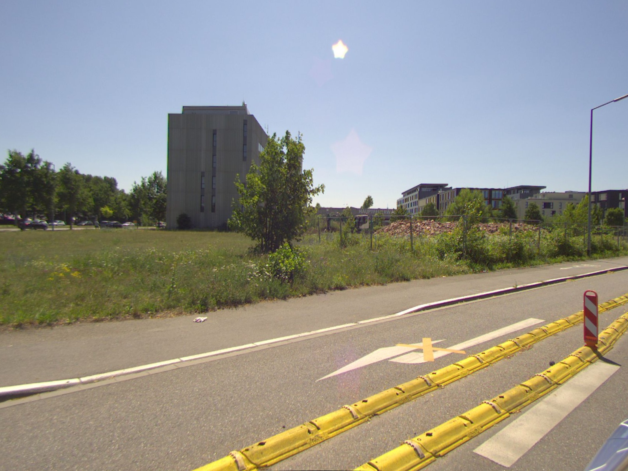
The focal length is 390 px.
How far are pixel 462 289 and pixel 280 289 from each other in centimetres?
456

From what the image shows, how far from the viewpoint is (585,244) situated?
890 inches

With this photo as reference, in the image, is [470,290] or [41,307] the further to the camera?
[470,290]

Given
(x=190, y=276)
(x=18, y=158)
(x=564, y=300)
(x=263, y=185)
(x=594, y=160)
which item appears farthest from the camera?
(x=18, y=158)

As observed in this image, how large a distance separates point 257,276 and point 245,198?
356 inches

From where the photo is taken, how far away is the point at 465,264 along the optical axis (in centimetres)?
1335

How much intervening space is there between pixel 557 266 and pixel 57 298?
57.2 feet

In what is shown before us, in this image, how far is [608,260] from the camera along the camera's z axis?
20.3 meters

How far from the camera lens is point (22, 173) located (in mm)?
53147

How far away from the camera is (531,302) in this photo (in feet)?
27.2

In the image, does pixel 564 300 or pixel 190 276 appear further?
pixel 190 276

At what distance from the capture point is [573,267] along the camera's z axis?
16.0m

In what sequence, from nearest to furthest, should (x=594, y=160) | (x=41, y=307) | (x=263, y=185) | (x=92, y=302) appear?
(x=41, y=307), (x=92, y=302), (x=263, y=185), (x=594, y=160)

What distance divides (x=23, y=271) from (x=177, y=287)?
5446 mm

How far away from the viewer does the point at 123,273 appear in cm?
1003

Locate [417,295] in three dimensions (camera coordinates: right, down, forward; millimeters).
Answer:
(2277, 1274, 8587)

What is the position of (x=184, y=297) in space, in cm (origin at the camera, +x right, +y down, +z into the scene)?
(-241, 111, 733)

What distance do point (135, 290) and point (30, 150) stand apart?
5725cm

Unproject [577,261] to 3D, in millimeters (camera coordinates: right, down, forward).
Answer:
(12962, 1234, 18924)

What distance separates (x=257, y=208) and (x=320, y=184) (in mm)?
2913

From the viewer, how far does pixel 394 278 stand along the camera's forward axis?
35.2ft

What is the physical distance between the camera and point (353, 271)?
406 inches

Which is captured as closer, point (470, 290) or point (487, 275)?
point (470, 290)
